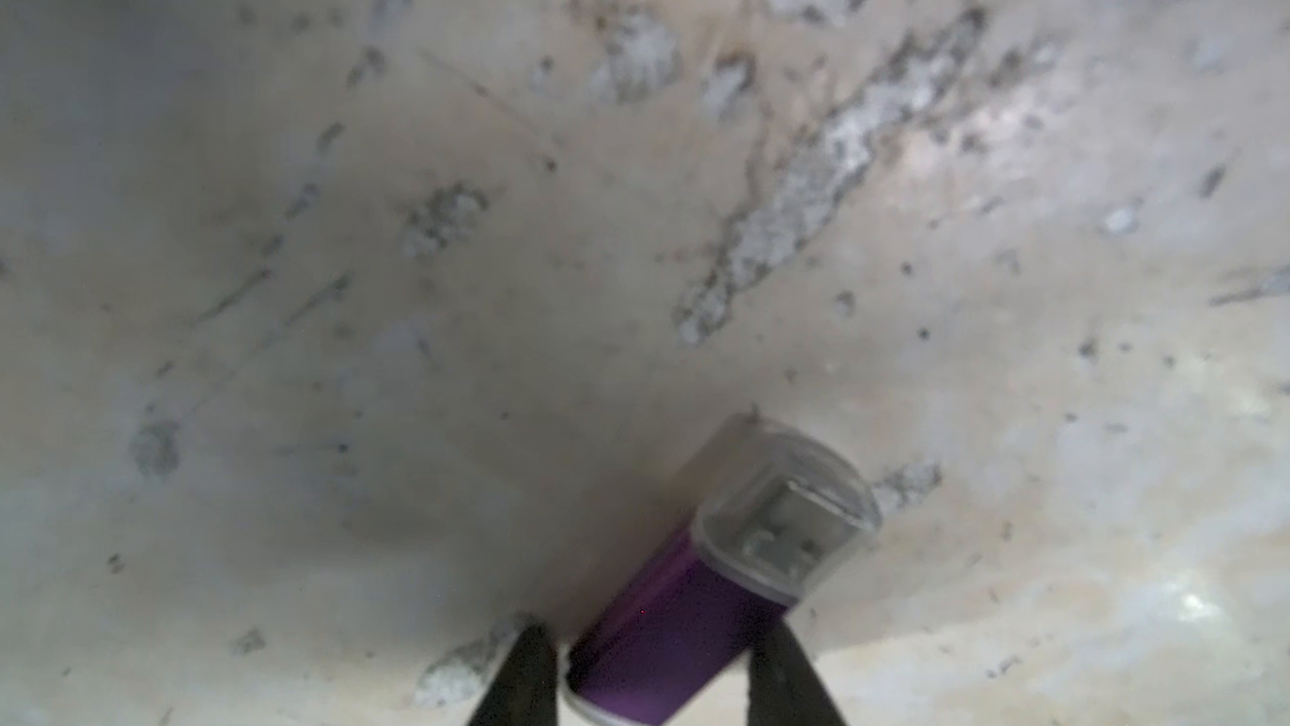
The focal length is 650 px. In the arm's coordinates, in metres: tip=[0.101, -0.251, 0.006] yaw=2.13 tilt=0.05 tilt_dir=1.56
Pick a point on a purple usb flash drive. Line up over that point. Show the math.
Purple usb flash drive: pixel (659, 610)
Where the gripper would land: (678, 650)
Gap right in the image ≈ -0.002 m
Gap up in the image ≈ 0.017 m
Image right, in the arm's axes = (cos(yaw), sin(yaw)) = (cos(2.13), sin(2.13)) = (-0.531, 0.848)
Image up, in the arm's axes = (-sin(yaw), cos(yaw)) = (-0.848, -0.531)
Move = gap right * image right + gap up * image up = -0.002 * (-0.531, 0.848) + 0.017 * (-0.848, -0.531) = (-0.013, -0.011) m
New position = tip + move = (0.101, -0.251) + (-0.013, -0.011) = (0.088, -0.262) m
Distance to move = sqrt((-0.013)^2 + (-0.011)^2) = 0.017 m
Lined up to begin with (within 0.02 m)? 0.017 < 0.02, so yes
